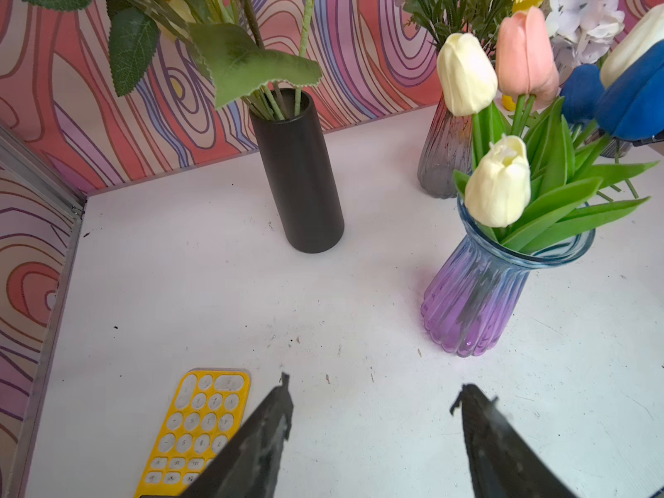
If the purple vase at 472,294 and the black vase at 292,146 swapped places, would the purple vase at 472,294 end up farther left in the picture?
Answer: yes
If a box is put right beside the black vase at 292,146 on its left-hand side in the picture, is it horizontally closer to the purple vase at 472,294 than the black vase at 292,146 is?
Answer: no
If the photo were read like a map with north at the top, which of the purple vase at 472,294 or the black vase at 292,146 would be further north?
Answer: the black vase
